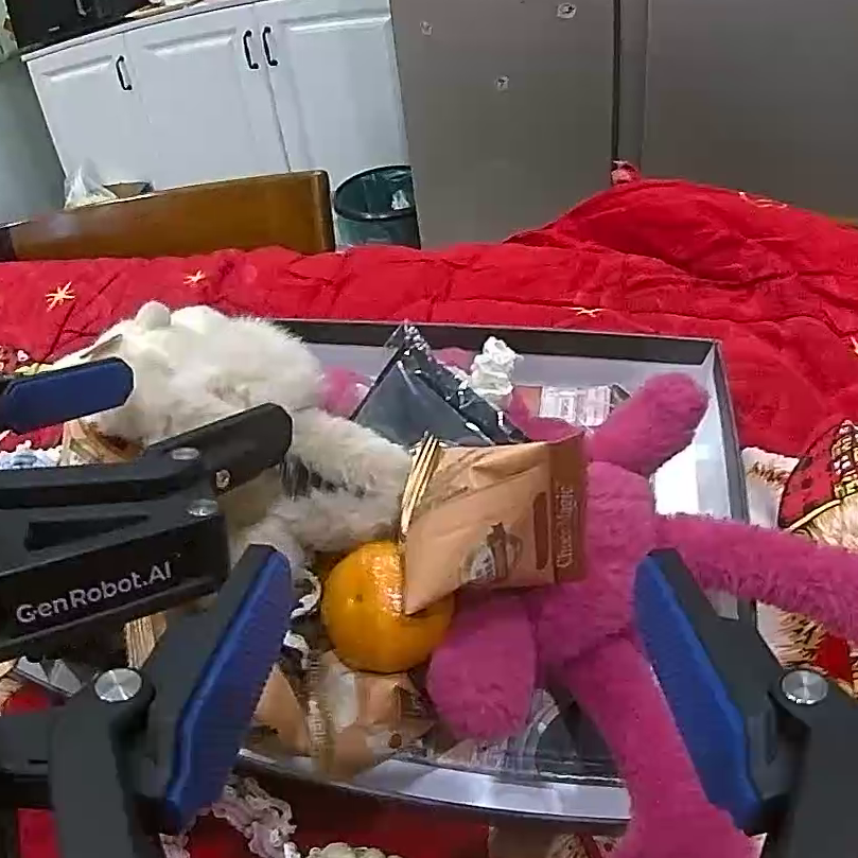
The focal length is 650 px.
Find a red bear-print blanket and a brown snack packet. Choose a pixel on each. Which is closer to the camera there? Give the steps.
Red bear-print blanket: at (789, 305), depth ≈ 33.6 cm
Brown snack packet: at (504, 518), depth ≈ 15.7 cm
Depths: 15.7 < 33.6
Closer: brown snack packet
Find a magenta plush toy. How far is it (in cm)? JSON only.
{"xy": [579, 602], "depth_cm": 18.1}
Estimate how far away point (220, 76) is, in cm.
151.6
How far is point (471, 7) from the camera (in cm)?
95.5
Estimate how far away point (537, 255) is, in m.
0.409
